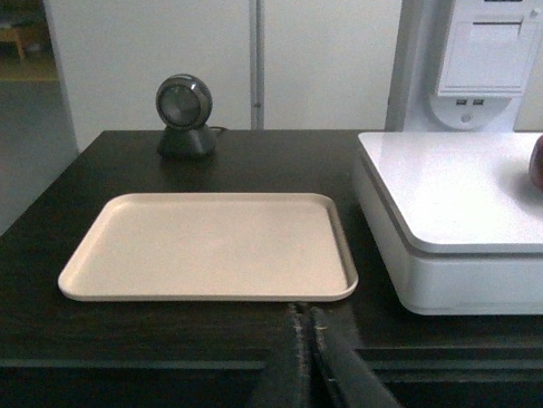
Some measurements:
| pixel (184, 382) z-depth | 0.376 metres. |
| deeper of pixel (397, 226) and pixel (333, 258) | Pixel (333, 258). |
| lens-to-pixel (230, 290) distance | 0.443 metres. |
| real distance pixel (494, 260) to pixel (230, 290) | 0.239 metres. |
